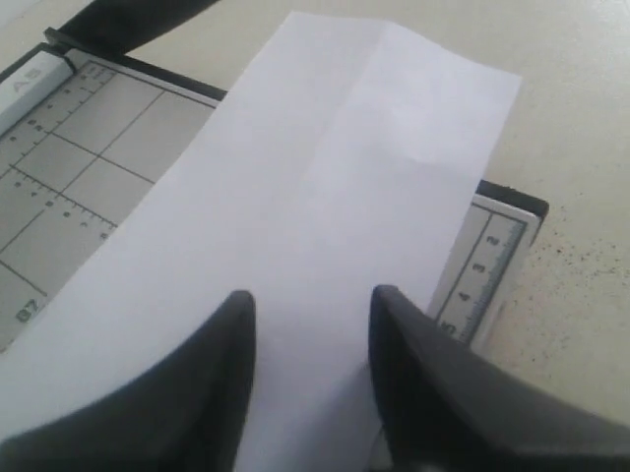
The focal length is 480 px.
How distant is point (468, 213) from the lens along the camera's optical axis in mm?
148

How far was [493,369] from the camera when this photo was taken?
0.080m

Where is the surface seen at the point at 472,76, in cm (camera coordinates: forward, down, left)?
(18.1, -5.1, -5.9)

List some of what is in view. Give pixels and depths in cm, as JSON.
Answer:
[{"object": "white paper", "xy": [325, 197], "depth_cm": 15.5}, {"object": "cutter blade", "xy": [139, 15], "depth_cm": 18.5}, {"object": "board", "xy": [90, 147], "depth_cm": 19.4}, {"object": "ruler strip", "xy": [482, 276], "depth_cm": 13.7}]

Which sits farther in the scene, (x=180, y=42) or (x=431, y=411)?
(x=180, y=42)

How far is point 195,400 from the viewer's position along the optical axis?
0.222 feet

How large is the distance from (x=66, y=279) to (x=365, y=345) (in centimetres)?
10.2

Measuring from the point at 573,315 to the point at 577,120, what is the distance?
3.45 inches

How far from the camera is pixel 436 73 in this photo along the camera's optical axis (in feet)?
0.598

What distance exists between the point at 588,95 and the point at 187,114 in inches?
6.65

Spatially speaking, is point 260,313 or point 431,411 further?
point 260,313

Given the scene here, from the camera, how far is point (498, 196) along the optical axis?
151 mm

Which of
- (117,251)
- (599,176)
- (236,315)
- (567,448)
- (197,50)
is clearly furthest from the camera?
(197,50)

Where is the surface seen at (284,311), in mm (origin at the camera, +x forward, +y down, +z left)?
(130, 26, 8)

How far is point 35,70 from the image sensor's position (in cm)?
21.6

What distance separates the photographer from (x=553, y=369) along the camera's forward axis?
15.2cm

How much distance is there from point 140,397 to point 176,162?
4.55 inches

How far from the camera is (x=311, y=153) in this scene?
0.544 ft
